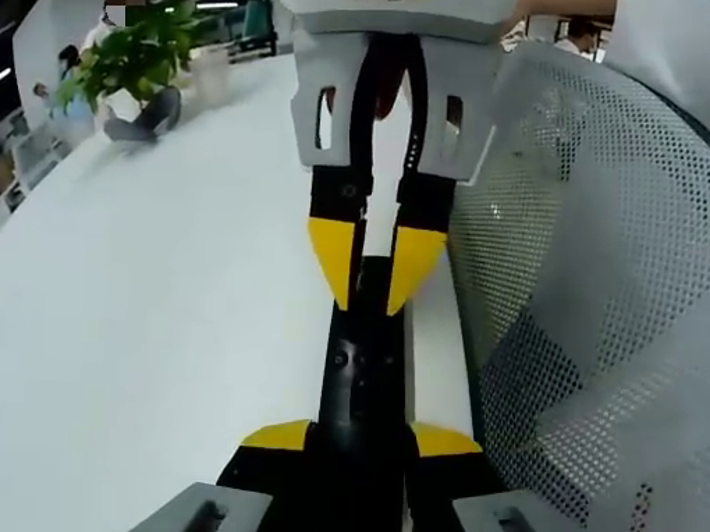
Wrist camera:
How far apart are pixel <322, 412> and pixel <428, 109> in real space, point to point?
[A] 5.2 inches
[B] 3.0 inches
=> A
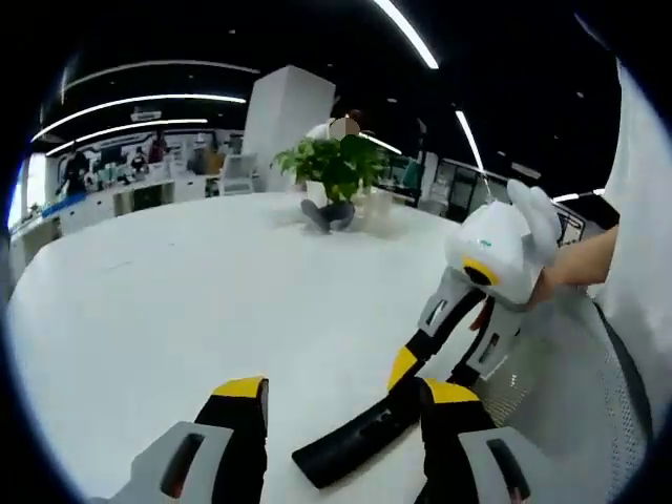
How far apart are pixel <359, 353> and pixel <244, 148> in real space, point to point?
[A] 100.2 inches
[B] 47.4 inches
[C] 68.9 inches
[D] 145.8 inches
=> D
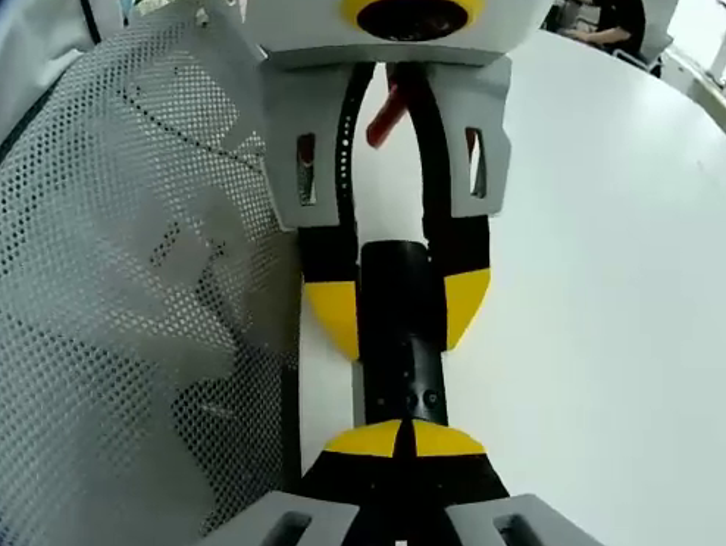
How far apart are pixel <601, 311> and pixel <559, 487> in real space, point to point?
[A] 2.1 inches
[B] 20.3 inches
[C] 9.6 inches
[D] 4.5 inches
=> D
